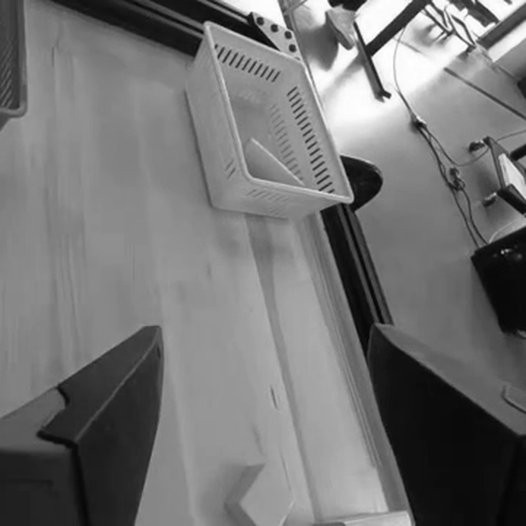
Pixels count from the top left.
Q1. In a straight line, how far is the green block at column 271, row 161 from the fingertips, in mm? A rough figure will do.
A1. approx. 295 mm

